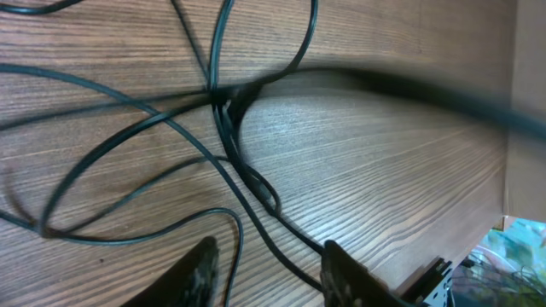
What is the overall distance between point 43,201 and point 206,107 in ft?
0.36

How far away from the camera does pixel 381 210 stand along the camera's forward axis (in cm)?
35.9

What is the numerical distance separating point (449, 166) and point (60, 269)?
53.9cm

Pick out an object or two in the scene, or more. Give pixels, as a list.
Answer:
- cables (223,111)

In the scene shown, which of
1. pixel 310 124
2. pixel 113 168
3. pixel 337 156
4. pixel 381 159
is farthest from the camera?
pixel 381 159

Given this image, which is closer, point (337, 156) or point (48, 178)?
point (48, 178)

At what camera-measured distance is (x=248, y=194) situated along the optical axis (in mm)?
232

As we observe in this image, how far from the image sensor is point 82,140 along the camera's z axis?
0.521 feet

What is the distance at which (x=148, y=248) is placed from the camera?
187 millimetres

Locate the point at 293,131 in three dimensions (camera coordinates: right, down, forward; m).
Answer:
(0.019, -0.021, 0.256)

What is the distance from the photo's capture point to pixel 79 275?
16.4 cm

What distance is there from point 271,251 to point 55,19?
0.23 m

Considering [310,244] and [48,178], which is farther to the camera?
[310,244]

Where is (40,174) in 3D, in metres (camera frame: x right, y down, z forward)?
(-0.127, 0.011, 0.149)

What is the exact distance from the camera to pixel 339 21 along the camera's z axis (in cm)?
28.1

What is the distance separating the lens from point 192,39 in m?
0.19

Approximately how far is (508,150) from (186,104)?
83.3 centimetres

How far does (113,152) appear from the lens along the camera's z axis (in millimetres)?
169
